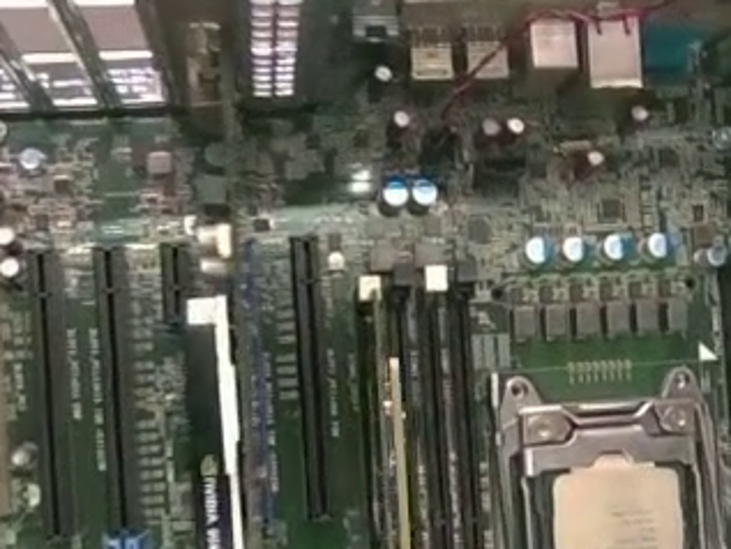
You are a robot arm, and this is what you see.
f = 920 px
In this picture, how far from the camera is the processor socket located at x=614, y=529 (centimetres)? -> About 28.7 cm.
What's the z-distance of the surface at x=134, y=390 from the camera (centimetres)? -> About 28.5 cm.
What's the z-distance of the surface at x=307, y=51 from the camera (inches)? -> About 10.2 in.
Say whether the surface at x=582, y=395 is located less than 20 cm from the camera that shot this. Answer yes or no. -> No.
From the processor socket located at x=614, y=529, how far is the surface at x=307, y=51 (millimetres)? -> About 174 mm.
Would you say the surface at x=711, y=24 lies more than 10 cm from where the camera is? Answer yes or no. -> Yes.
